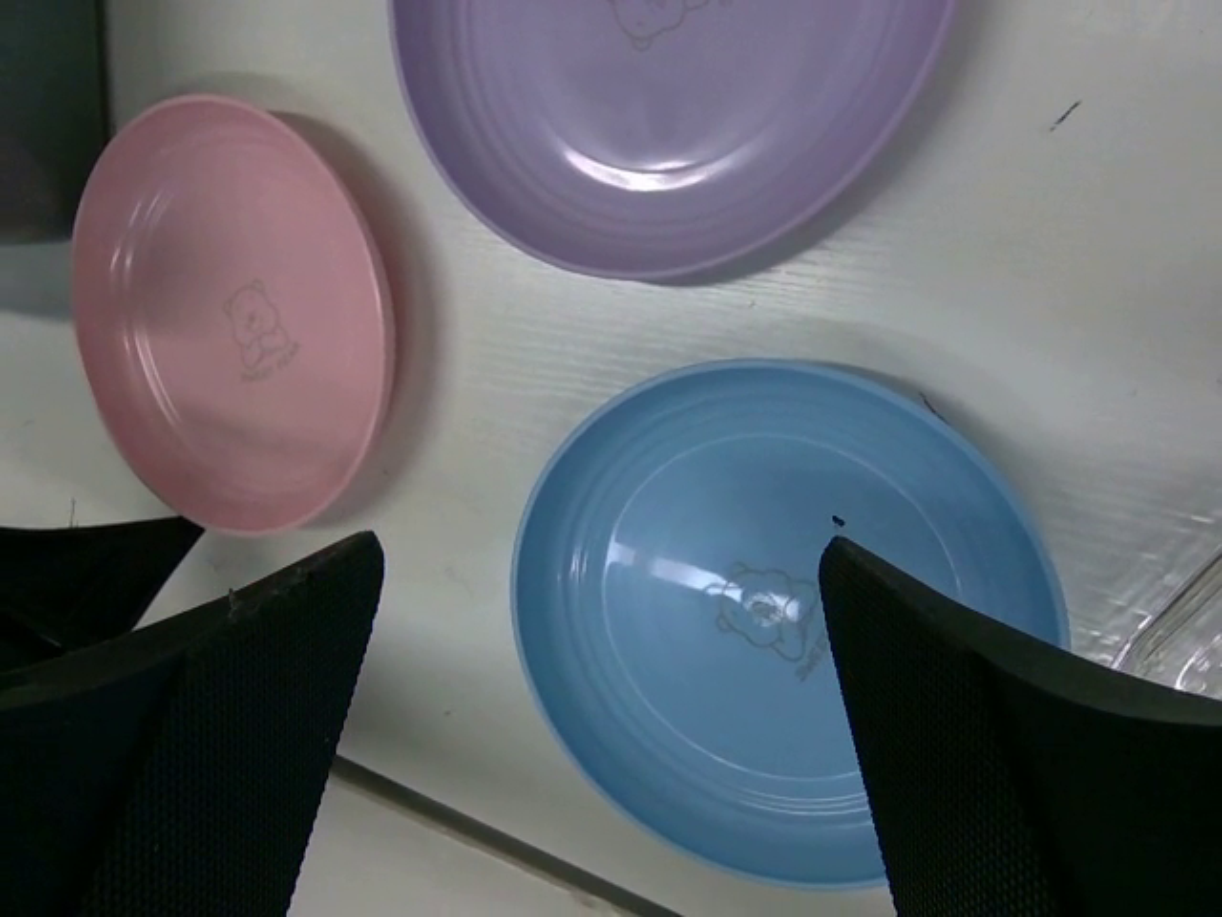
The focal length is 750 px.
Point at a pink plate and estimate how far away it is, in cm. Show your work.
Pixel: (231, 300)
Endpoints: (162, 103), (301, 522)
Apparent size = sqrt((301 - 162)^2 + (522 - 103)^2) = 441 px
Actual size: about 19.8 cm
Depth = focal length * actual size / apparent size = 750 * 19.8 / 441 = 33.7 cm
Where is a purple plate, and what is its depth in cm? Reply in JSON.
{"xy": [631, 138], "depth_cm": 27.6}
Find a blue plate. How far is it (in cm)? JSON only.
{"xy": [680, 520], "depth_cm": 29.1}
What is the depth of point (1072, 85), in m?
0.222
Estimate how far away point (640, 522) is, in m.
0.298
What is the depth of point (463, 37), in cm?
29.5
